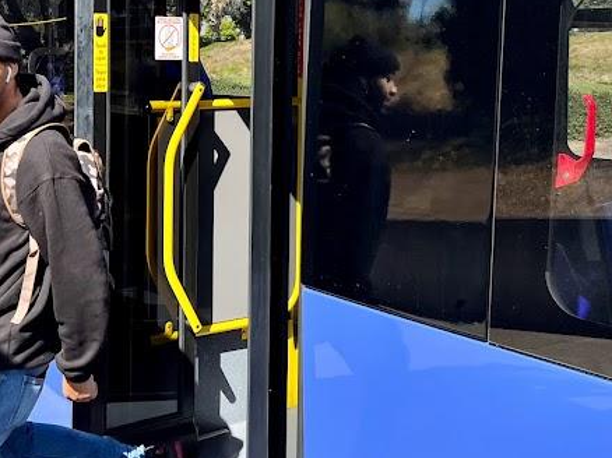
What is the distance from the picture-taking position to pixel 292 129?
253cm

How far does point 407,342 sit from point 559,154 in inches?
21.9

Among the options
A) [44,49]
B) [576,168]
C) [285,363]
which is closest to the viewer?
[576,168]

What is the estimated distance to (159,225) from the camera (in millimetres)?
3490

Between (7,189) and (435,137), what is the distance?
1171 millimetres

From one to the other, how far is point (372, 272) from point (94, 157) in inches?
36.5

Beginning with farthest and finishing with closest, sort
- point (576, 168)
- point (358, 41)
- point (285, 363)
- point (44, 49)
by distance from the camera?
point (44, 49) → point (285, 363) → point (358, 41) → point (576, 168)

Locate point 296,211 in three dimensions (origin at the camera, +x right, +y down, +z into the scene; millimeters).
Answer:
(-28, -51, 2726)

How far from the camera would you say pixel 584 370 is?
1879 millimetres

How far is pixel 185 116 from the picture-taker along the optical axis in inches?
125

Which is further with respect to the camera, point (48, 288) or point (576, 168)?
point (48, 288)

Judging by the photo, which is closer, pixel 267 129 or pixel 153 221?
pixel 267 129

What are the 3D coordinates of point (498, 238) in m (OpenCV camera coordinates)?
(0.38, 0.01, 1.97)

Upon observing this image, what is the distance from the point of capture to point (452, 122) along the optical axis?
6.64 ft

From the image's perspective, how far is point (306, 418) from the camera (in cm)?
247

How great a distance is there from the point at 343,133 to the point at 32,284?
3.17 ft

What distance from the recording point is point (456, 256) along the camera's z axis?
2.05m

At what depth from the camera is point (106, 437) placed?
3236 millimetres

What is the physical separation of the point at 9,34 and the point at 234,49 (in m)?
1.32

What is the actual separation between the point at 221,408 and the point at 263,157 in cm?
182

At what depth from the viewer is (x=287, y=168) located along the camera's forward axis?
99.9 inches

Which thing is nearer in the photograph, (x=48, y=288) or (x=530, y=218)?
(x=530, y=218)

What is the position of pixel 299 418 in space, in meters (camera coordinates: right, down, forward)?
(-0.02, 0.49, 2.53)
